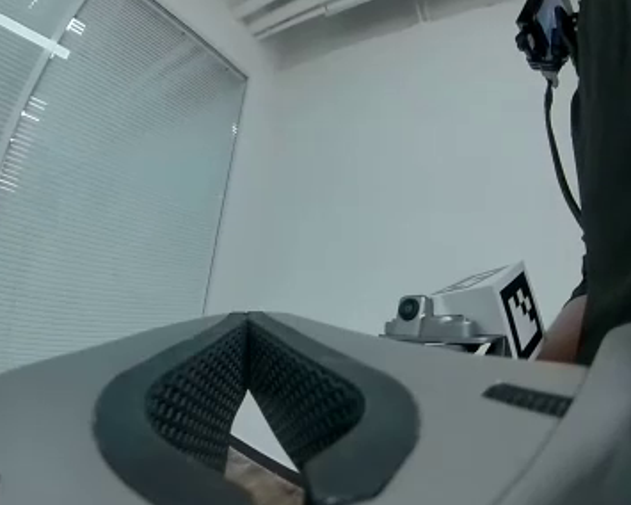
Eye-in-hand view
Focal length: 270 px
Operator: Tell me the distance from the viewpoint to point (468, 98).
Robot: 1.28 meters
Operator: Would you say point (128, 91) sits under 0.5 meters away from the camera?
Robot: no
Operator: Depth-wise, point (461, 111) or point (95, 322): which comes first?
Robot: point (95, 322)
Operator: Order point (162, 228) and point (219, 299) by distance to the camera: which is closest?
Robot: point (162, 228)
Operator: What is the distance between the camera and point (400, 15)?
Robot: 1.46 meters
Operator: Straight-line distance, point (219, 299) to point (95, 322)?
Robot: 0.71 meters
